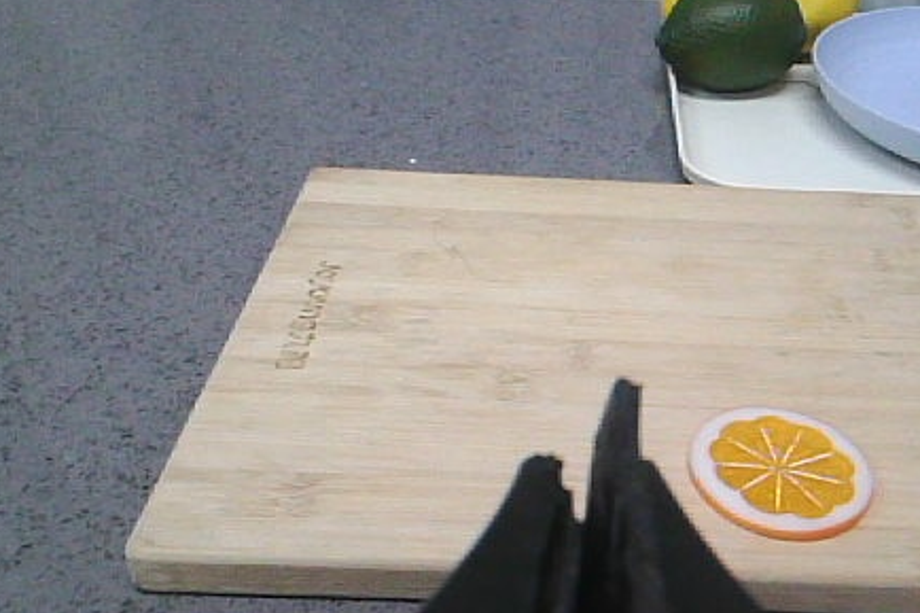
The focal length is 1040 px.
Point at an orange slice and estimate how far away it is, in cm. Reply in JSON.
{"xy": [779, 471], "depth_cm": 33.1}
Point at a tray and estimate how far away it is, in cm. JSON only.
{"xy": [779, 136], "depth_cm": 58.1}
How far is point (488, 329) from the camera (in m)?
0.39
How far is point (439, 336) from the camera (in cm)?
38.7
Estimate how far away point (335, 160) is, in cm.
53.3
